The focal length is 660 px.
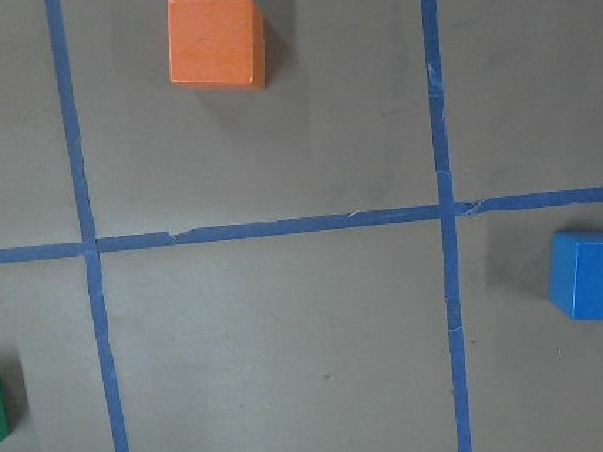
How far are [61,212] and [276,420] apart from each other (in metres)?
0.21

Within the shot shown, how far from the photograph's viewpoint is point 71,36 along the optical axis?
1.486ft

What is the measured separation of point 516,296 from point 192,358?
0.23 m

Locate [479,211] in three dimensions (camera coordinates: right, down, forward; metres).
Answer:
(0.121, -0.010, 0.442)

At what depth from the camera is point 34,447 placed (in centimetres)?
49.0

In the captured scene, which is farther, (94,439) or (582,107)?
(94,439)

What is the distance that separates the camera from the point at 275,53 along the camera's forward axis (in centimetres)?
44.2

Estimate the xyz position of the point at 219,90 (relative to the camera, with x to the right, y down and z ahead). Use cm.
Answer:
(-5.3, -8.9, 44.8)

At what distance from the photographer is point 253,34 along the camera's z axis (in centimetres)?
39.7

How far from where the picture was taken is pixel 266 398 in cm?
47.1

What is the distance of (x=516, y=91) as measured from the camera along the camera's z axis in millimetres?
430

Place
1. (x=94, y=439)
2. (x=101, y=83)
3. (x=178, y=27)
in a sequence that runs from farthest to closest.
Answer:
(x=94, y=439), (x=101, y=83), (x=178, y=27)

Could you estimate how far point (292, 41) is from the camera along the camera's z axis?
1.444 feet

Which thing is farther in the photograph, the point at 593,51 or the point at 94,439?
the point at 94,439

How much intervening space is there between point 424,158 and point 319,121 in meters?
0.07

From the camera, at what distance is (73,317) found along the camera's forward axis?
0.48 meters

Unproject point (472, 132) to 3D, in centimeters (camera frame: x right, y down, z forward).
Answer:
(11.4, -6.2, 43.6)

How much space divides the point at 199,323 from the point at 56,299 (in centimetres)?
10.1

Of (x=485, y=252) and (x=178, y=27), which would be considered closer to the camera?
(x=178, y=27)

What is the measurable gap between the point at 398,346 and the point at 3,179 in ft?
0.96

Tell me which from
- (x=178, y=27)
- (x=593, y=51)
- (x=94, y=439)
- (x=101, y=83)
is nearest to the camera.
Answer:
(x=178, y=27)

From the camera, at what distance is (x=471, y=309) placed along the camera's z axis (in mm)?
450

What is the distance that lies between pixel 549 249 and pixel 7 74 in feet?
1.25
